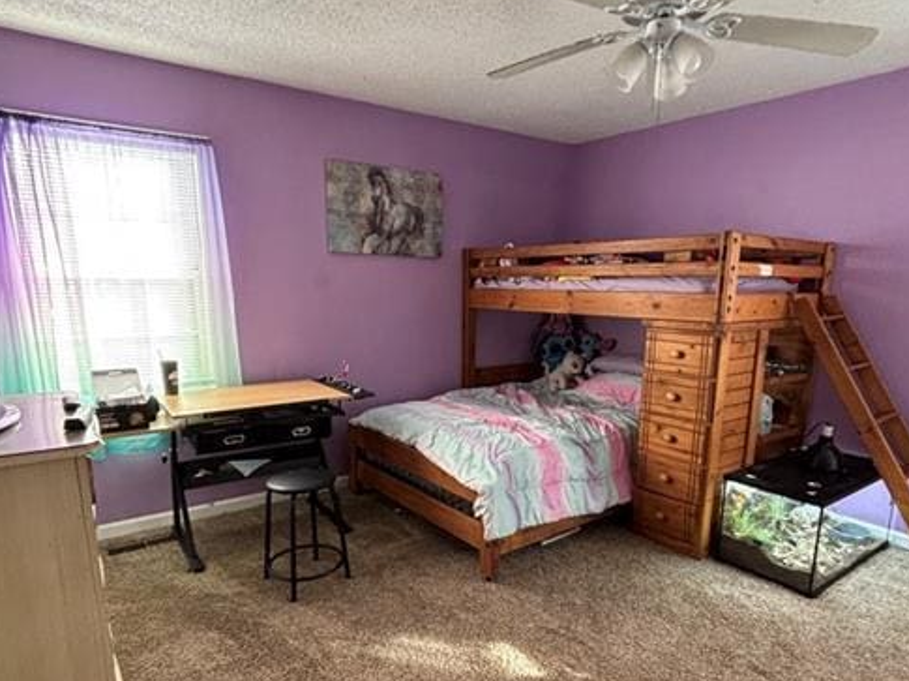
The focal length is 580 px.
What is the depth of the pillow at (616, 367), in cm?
432.8
